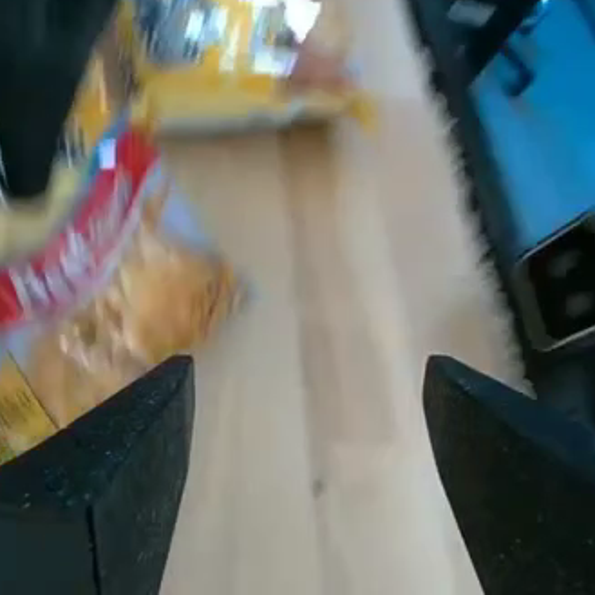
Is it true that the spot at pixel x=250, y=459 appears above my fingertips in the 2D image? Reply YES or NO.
NO.
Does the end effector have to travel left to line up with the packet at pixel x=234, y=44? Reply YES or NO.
YES
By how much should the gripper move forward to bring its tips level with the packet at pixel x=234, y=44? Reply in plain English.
The along-axis distance from the fingertips to the packet at pixel x=234, y=44 works out to 15.7 cm.
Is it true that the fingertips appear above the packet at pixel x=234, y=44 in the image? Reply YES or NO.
NO.
